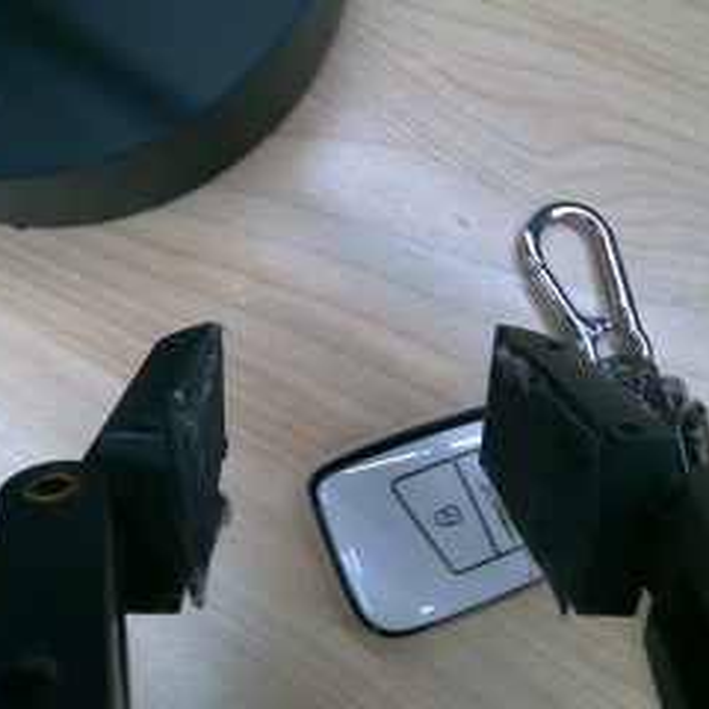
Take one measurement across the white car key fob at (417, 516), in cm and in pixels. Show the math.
Actual size ≈ 3.9 cm
Edges: (389, 439), (454, 617)
Size in pixels = √((454 - 389)² + (617 - 439)²) = 189 px
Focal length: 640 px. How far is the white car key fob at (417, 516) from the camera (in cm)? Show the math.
Distance = focal length · actual size / size in pixels = 640 · 3.9 / 189 = 13.2 cm
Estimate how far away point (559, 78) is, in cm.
16.3
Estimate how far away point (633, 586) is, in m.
0.075
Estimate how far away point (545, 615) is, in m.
0.145
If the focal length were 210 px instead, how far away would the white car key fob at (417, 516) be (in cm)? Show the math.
Distance = focal length · actual size / size in pixels = 210 · 3.9 / 189 = 4.3 cm
